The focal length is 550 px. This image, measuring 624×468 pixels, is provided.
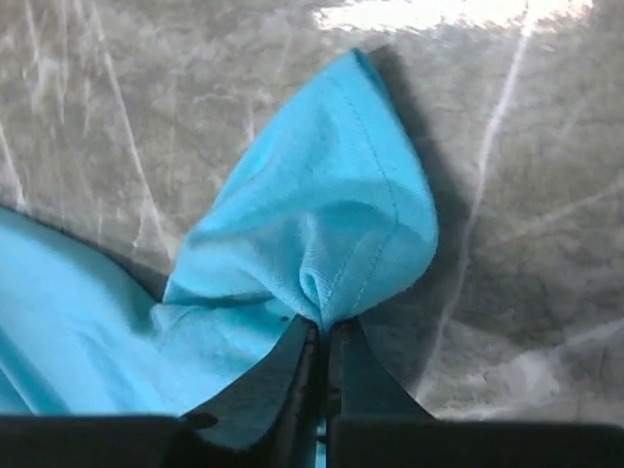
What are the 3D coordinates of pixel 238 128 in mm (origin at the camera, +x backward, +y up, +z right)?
(-176, 33, -23)

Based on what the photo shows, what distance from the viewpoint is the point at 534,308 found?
0.433ft

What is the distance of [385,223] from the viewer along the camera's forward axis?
0.14 m

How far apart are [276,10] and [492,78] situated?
64mm

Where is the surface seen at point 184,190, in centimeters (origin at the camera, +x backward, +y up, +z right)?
(-20.4, 1.6, -4.6)

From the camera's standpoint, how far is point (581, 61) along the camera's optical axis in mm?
108

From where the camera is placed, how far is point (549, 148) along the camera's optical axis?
0.12m

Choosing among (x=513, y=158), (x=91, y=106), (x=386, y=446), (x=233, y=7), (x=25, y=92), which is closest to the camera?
(x=386, y=446)

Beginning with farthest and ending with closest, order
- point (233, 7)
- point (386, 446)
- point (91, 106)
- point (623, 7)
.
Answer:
point (91, 106) > point (233, 7) > point (623, 7) > point (386, 446)

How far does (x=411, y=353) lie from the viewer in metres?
0.16

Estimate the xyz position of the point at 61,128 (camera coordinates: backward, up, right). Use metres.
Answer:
(-0.243, 0.045, -0.107)

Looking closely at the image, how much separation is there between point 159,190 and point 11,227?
0.13 meters

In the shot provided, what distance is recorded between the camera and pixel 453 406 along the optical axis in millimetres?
159

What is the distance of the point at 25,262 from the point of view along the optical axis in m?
0.29

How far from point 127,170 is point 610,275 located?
17.8 centimetres

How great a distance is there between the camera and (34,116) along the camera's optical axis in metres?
0.25

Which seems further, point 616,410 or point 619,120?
point 616,410

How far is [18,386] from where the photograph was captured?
37.0 cm

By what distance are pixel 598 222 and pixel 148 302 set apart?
0.19 m

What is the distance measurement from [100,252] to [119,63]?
0.09 meters

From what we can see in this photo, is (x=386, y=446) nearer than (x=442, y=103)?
Yes

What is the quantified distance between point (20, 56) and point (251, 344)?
0.17 m

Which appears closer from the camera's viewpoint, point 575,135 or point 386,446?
point 386,446
